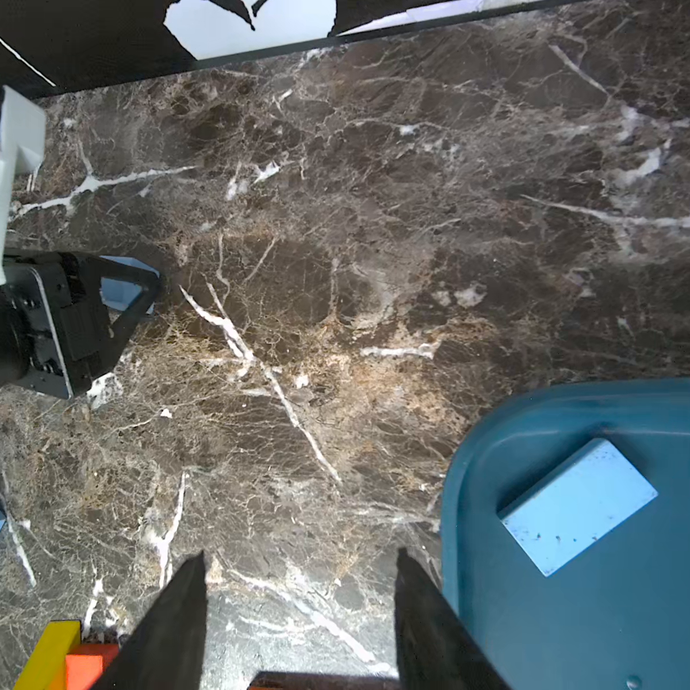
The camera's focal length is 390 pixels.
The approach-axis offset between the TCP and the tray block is 2.7 inches.
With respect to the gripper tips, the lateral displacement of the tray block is 5.0 inches right.
